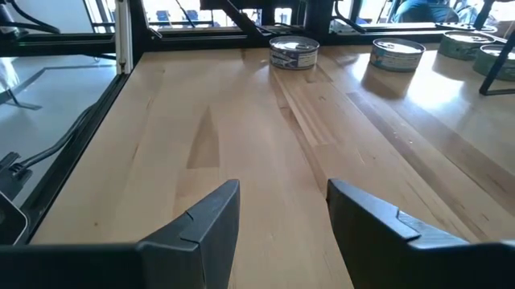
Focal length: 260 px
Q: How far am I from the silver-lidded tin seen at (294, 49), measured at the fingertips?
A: 367 mm.
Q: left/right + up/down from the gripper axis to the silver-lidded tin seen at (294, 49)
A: 40 mm to the right / 53 mm up.
